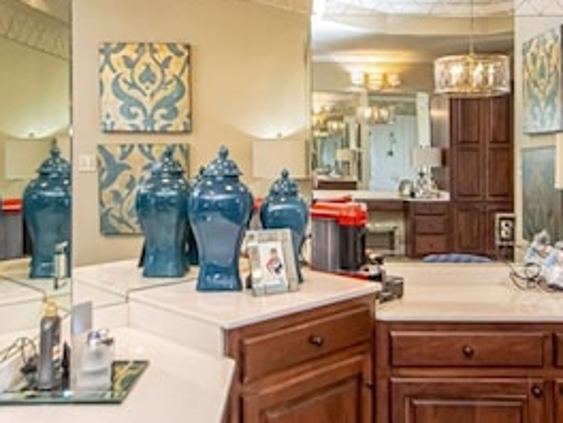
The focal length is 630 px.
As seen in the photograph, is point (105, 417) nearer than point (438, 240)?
Yes

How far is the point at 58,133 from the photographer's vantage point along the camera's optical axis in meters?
1.89

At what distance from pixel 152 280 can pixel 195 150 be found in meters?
0.53

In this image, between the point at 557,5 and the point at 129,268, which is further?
the point at 557,5

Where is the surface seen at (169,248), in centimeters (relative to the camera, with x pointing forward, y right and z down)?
(227, -40, 13)

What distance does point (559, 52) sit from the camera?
9.20ft

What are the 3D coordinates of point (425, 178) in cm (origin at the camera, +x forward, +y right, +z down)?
(286, 66, -16)

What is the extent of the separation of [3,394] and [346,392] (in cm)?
114

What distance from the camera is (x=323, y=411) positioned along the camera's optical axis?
84.6 inches

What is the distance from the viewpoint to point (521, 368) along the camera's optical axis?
2.38 meters

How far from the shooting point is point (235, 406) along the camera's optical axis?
184cm

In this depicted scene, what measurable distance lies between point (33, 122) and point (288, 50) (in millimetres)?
1260

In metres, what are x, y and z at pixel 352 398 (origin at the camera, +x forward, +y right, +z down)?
(2.27, 0.25, 0.64)

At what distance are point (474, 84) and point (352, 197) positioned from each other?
764 mm

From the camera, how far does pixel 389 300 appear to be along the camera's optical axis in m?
2.55

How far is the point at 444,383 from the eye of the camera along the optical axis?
2384 mm

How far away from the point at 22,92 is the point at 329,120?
1.41 metres

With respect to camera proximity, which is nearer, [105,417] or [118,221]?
[105,417]

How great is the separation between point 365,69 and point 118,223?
4.24ft

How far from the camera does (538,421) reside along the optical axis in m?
2.40

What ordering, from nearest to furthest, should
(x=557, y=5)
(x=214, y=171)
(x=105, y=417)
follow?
1. (x=105, y=417)
2. (x=214, y=171)
3. (x=557, y=5)

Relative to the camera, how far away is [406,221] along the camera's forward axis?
115 inches

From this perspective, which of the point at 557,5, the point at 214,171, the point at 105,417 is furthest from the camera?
the point at 557,5
